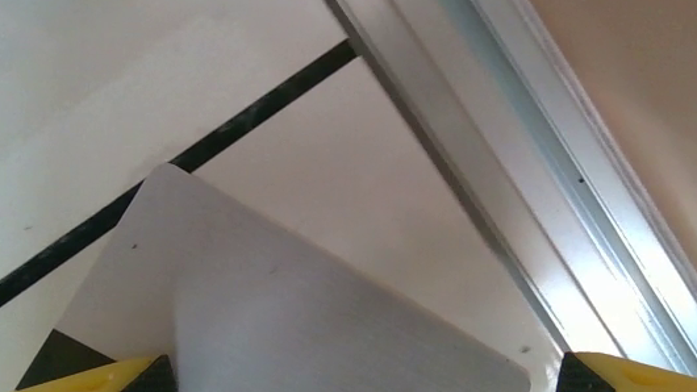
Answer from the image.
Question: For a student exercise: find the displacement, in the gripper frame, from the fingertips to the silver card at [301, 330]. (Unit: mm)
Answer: 12 mm to the left, 5 mm up, 8 mm forward.

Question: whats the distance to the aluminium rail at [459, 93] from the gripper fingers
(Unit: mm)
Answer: 58 mm.

